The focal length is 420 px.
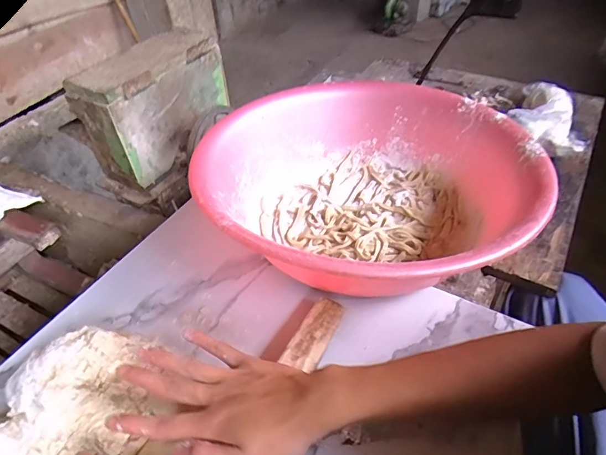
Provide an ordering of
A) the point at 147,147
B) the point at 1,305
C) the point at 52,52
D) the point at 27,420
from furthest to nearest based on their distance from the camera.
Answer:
the point at 52,52, the point at 1,305, the point at 147,147, the point at 27,420

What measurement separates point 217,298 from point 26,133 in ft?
4.232

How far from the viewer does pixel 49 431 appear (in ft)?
1.234

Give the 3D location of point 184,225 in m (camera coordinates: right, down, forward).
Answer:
(-0.165, -0.003, 0.583)

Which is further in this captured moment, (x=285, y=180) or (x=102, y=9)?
(x=102, y=9)

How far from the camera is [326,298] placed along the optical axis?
0.468 m

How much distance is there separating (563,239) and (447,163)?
18.4 centimetres

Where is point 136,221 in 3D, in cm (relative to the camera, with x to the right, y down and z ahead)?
(-37.5, -1.3, 93.9)

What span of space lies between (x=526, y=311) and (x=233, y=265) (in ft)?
1.235

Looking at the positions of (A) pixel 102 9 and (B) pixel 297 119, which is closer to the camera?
(B) pixel 297 119

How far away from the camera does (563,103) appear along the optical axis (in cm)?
66.3

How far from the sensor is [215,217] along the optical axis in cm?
42.4

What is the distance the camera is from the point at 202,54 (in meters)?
0.973

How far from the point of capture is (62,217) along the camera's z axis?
1049mm

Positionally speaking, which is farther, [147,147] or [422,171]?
[147,147]

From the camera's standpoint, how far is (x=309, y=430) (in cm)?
32.7

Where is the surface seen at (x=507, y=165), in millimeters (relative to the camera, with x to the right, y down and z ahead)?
(261, -79, 531)

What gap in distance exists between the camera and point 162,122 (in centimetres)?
94.0

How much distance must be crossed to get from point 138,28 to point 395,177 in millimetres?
1574

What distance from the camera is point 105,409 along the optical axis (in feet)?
1.283

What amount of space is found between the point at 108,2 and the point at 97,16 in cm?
8.3

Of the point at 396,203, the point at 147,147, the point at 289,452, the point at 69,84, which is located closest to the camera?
the point at 289,452

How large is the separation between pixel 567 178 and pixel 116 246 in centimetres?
93.7
